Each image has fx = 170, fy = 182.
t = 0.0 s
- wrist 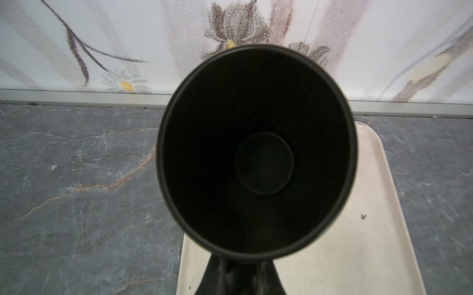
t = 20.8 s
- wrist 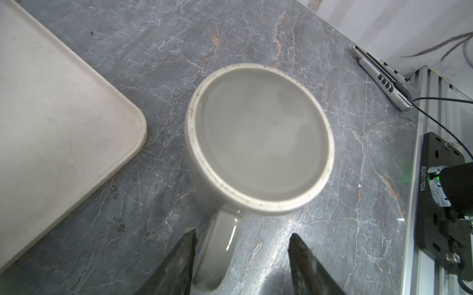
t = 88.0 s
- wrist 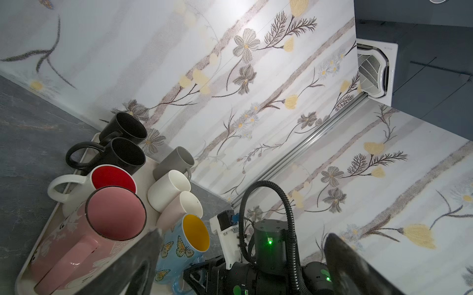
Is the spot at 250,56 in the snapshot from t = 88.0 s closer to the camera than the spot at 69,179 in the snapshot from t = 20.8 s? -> no
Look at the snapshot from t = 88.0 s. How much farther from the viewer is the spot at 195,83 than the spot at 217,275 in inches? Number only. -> 12.0
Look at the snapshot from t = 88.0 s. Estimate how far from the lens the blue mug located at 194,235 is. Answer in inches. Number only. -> 15.6
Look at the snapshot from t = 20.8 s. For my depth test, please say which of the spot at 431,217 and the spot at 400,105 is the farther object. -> spot at 400,105
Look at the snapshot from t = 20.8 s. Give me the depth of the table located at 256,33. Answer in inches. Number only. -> 11.4
